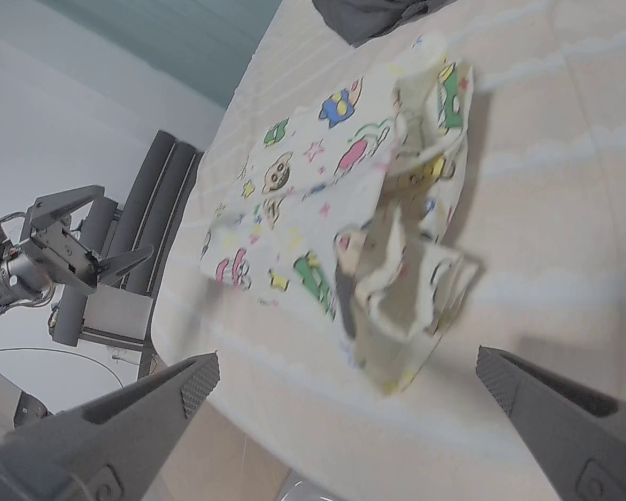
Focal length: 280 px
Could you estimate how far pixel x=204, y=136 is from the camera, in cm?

About 211.7 cm.

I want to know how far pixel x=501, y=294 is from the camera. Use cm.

Approximately 12.1 cm.

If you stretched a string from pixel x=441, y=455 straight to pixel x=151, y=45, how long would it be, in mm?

They're about 2504 mm apart.

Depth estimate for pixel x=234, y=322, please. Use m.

0.309 m.

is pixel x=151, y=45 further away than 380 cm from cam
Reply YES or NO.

NO.

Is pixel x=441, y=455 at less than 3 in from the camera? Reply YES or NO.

NO.

